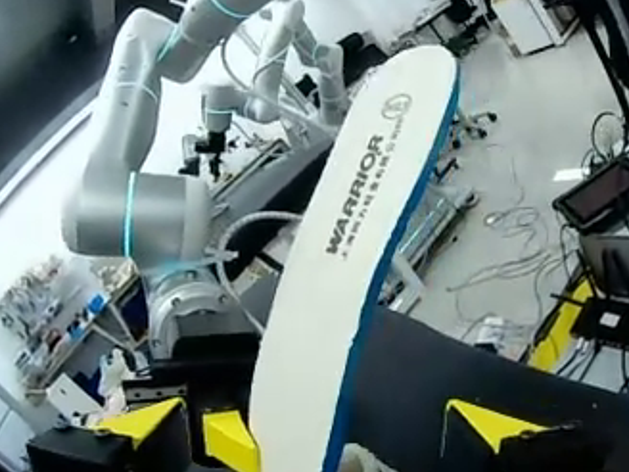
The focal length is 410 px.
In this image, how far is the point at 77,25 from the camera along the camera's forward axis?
12.061ft

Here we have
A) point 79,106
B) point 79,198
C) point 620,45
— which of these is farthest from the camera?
point 79,106

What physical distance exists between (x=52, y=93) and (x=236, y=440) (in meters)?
5.070

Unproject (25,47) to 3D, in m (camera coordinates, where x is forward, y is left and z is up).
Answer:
(3.160, 3.052, 2.073)

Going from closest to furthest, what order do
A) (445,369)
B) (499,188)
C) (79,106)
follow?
(445,369) → (499,188) → (79,106)

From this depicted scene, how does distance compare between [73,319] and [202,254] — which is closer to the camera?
[202,254]

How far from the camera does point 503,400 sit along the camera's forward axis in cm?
20.8

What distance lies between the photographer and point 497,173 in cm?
205.2

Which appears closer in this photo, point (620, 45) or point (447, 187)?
point (620, 45)

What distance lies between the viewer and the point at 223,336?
27.5 centimetres

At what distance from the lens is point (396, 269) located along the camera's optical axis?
1.672 meters

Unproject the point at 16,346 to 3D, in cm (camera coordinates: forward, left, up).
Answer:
(383.4, 365.1, -127.4)

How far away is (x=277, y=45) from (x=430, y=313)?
3.837ft

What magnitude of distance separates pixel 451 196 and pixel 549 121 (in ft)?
2.828

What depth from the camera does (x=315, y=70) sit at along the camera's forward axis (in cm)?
168.2

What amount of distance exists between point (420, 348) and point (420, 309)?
1403 mm

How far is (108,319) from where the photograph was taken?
13.149 feet

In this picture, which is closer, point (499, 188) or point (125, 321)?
point (499, 188)

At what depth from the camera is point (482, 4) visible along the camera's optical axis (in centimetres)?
539.4

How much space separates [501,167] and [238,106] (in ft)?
4.838

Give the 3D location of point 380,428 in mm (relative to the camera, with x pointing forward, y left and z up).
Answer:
(257, -46, -134)

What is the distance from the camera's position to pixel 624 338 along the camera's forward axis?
2.432 ft

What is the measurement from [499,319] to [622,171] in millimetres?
649
